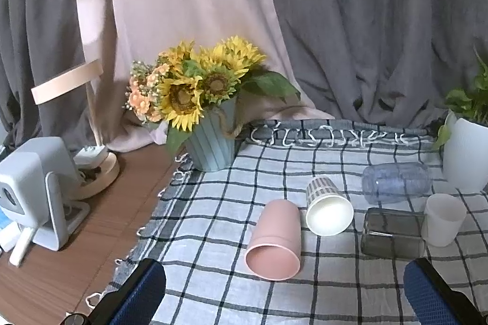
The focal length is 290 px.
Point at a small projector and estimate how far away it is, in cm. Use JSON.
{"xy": [35, 188], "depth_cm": 37.0}
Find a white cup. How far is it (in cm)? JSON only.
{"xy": [444, 220], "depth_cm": 37.9}
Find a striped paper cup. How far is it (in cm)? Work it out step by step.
Position in the image: (328, 207)
Endpoints: (306, 206), (353, 206)
Size in pixels = 353 - 306 = 47 px
Real size: about 7.3 cm
Distance from the camera = focal length * real size / size in pixels = 290 * 7.3 / 47 = 45.0 cm
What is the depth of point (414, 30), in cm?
48.0
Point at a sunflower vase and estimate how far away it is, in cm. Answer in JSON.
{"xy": [210, 136], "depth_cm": 57.2}
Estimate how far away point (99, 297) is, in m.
0.36
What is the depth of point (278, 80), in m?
0.60
